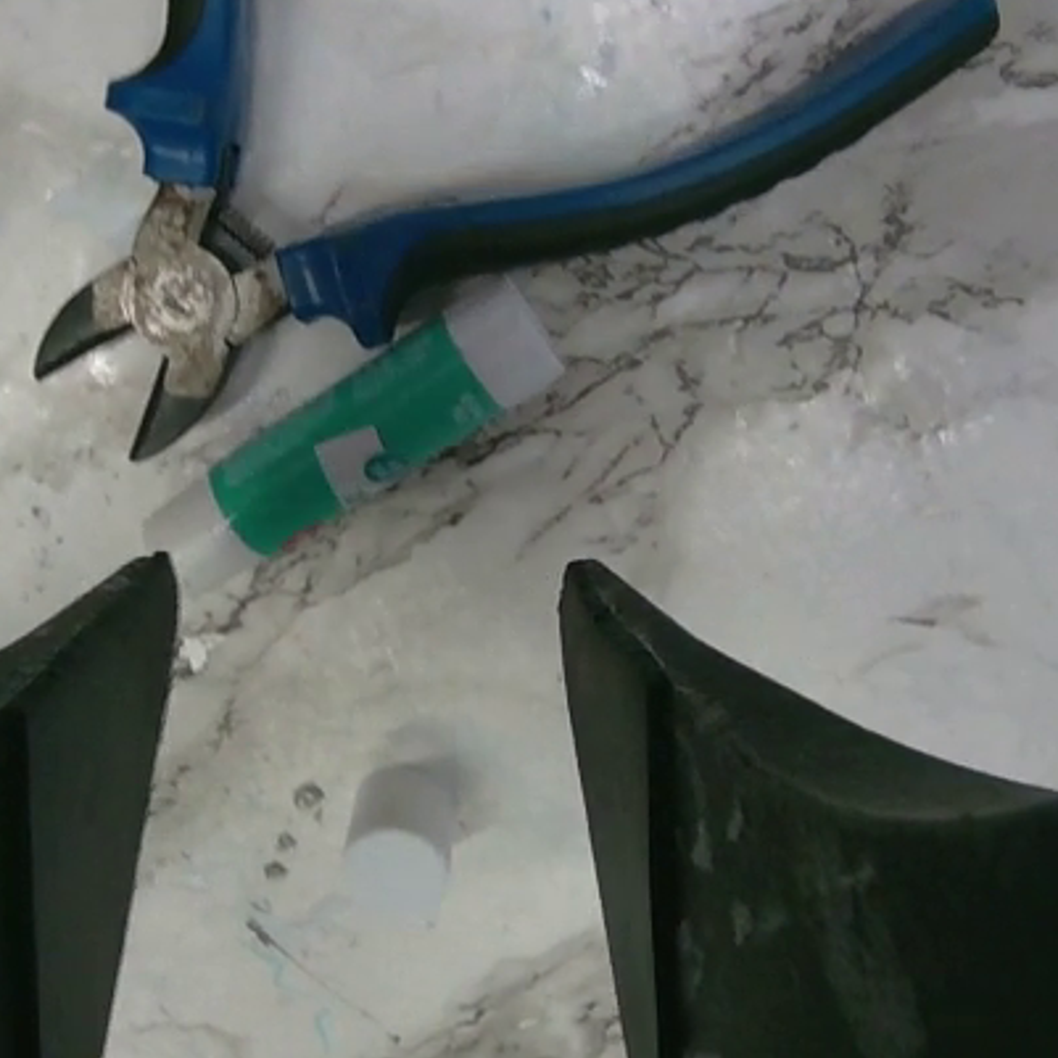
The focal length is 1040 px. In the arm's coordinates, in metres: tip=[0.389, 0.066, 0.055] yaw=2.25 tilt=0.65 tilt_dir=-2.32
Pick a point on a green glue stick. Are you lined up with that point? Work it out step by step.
Green glue stick: at (362, 441)
Where the gripper would land, going straight down: (400, 511)
Offset right in the image: about -0.003 m
Offset up in the image: about 0.018 m
Image right, in the arm's axes = (cos(yaw), sin(yaw)) = (cos(2.25), sin(2.25)) = (-0.628, 0.778)
Image up, in the arm's axes = (-sin(yaw), cos(yaw)) = (-0.778, -0.628)
Move = offset right * image right + offset up * image up = -0.003 * (-0.628, 0.778) + 0.018 * (-0.778, -0.628) = (-0.012, -0.014) m
New position = tip + move = (0.389, 0.066) + (-0.012, -0.014) = (0.377, 0.052) m
Distance to move = sqrt((-0.012)^2 + (-0.014)^2) = 0.018 m
Lined up (within 0.02 m)? 0.018 < 0.02, so yes
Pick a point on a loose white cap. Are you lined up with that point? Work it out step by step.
Loose white cap: at (404, 829)
Where the gripper would land, going straight down: (400, 511)
Offset right in the image: about 0.002 m
Offset up in the image: about -0.055 m
Image right, in the arm's axes = (cos(yaw), sin(yaw)) = (cos(2.25), sin(2.25)) = (-0.628, 0.778)
Image up, in the arm's axes = (-sin(yaw), cos(yaw)) = (-0.778, -0.628)
Move = offset right * image right + offset up * image up = 0.002 * (-0.628, 0.778) + (-0.055) * (-0.778, -0.628) = (0.042, 0.036) m
New position = tip + move = (0.389, 0.066) + (0.042, 0.036) = (0.431, 0.102) m
Distance to move = sqrt(0.042^2 + 0.036^2) = 0.055 m
Lined up (within 0.02 m)? 0.055 >= 0.02, so no
